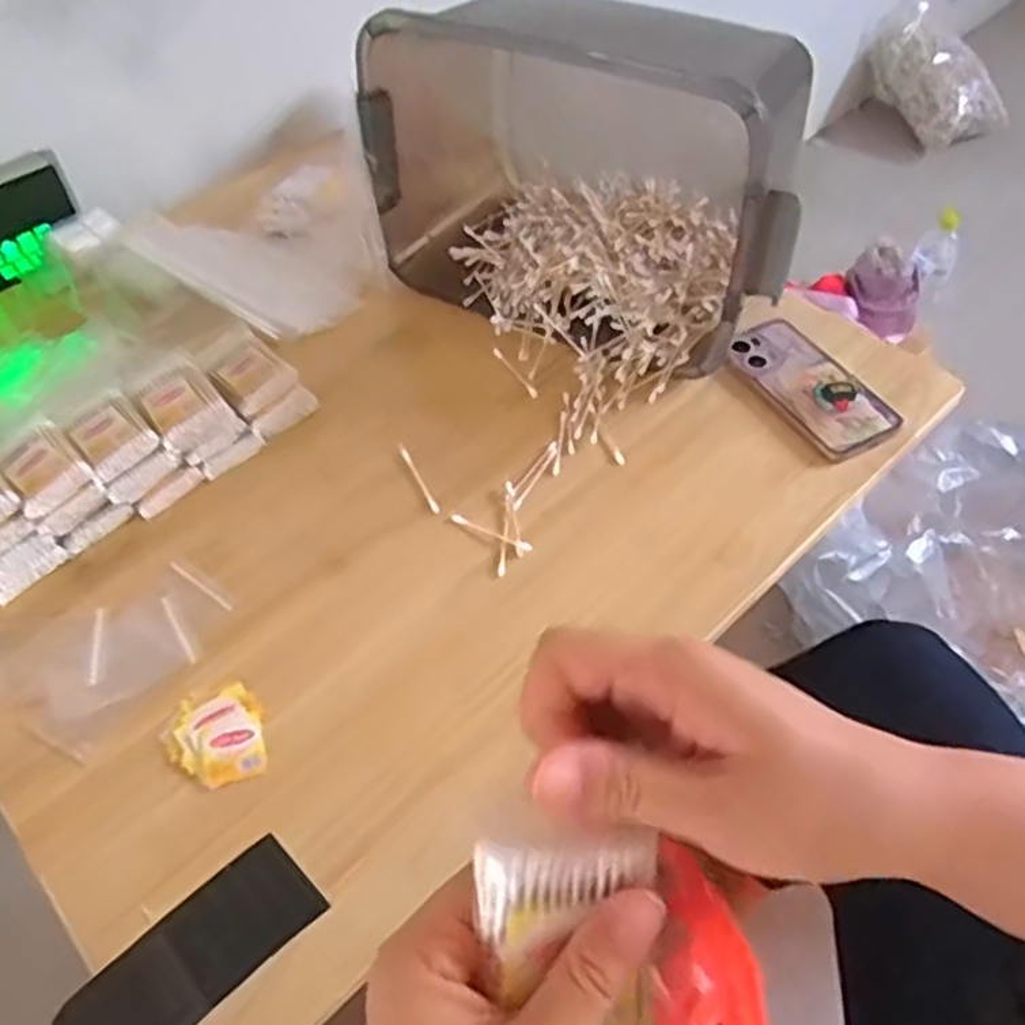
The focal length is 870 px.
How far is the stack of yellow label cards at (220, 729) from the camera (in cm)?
58.8
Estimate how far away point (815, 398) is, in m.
0.746
